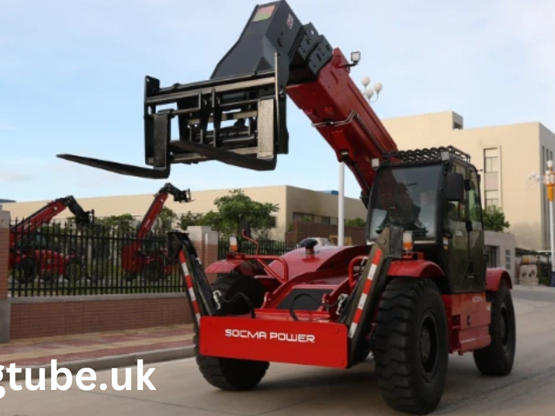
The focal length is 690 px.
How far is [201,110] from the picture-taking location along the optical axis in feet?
20.6

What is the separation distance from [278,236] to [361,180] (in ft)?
115

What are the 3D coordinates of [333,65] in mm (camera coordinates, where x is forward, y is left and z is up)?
(8168, -656, 1671)

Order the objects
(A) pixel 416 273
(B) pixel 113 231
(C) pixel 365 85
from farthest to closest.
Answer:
1. (C) pixel 365 85
2. (B) pixel 113 231
3. (A) pixel 416 273

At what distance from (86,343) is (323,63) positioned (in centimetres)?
674

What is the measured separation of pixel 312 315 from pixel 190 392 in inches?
78.3

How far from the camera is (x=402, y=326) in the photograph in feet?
20.9

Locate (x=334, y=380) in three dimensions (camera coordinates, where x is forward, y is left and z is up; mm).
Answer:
(8796, -720, -2183)

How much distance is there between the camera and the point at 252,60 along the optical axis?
656cm

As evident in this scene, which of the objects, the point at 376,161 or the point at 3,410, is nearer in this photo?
the point at 3,410

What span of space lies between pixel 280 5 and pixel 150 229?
10845 mm

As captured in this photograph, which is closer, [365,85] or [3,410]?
[3,410]

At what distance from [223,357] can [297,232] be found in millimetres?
24903

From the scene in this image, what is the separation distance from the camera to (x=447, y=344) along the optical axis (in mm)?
7177

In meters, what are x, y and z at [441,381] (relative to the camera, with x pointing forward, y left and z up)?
(6.96, -1.64, -1.73)

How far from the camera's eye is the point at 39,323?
1227cm

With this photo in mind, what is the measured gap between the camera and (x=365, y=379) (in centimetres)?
891

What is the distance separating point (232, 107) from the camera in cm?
630

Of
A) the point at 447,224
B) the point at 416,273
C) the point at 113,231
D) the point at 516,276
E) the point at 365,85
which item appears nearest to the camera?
the point at 416,273

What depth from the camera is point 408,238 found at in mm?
6778

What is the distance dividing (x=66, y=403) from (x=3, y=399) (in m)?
0.78

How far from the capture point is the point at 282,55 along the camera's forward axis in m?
6.61

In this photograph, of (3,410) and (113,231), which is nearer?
(3,410)
